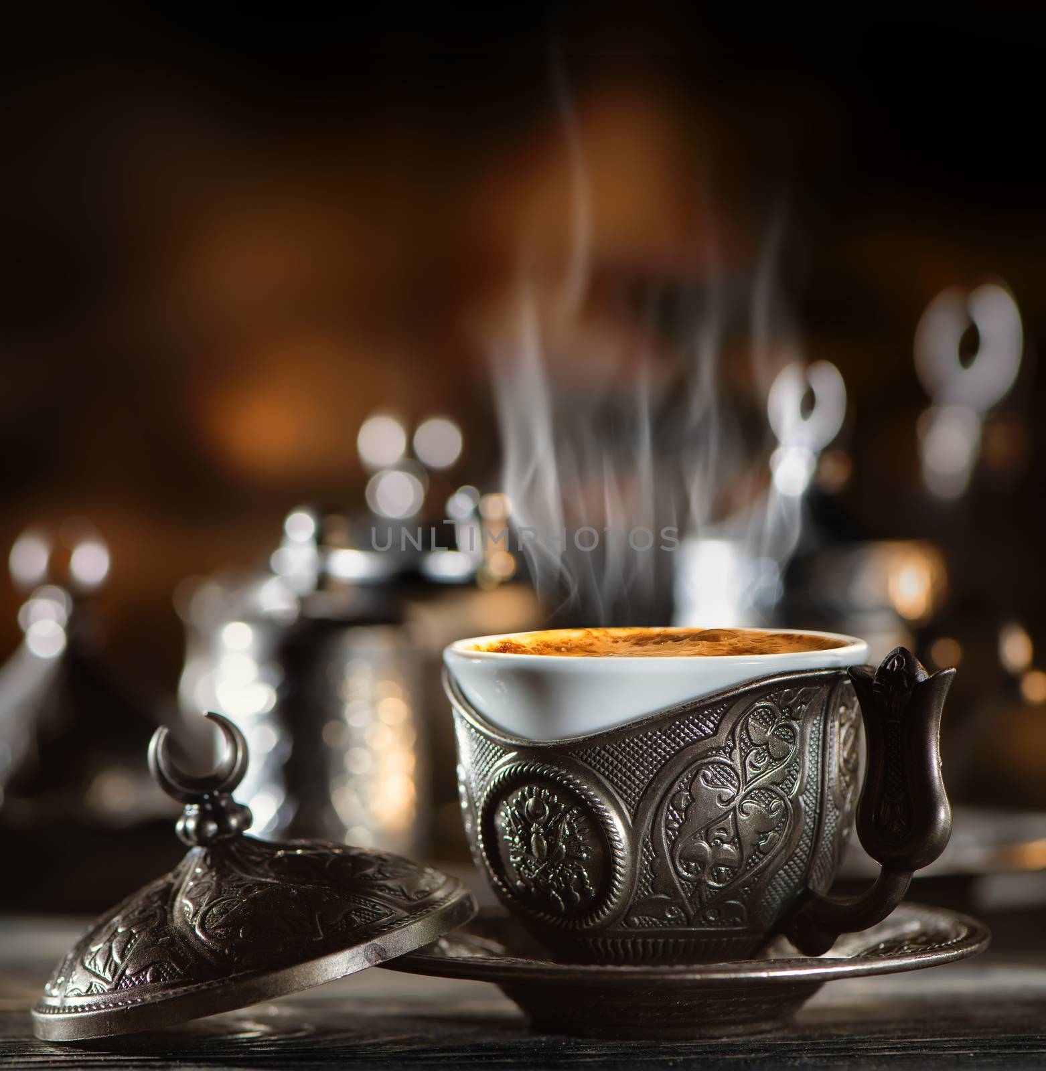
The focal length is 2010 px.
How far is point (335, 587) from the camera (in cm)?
48.9
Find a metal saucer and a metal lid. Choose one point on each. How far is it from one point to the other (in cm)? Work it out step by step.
Metal saucer: at (687, 985), depth ≈ 29.3 cm
Metal lid: at (238, 917), depth ≈ 29.8 cm
Difference across the image ≈ 6.7 cm
Depth difference = 29.8 − 29.3 = 0.5 cm
Total distance = √(difference across the image² + depth difference²) = √(6.7² + 0.5²) = 6.7 cm
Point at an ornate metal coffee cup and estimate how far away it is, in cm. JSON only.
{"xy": [698, 800], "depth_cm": 30.8}
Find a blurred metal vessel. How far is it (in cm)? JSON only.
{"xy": [340, 679], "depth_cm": 47.7}
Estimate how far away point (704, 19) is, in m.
0.631
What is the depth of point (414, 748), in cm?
49.3
